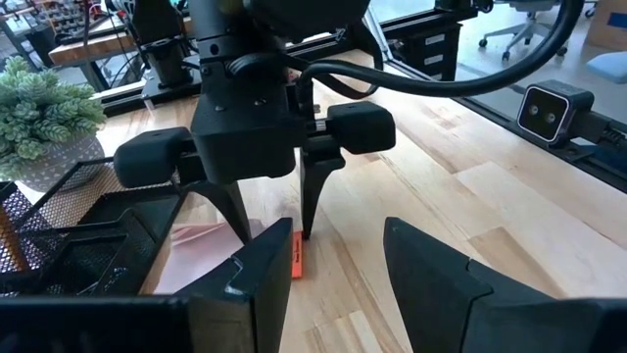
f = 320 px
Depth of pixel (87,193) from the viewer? It's about 37.5 cm away.
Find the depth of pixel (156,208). That's 33.4 cm.
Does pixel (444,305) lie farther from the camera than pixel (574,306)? yes
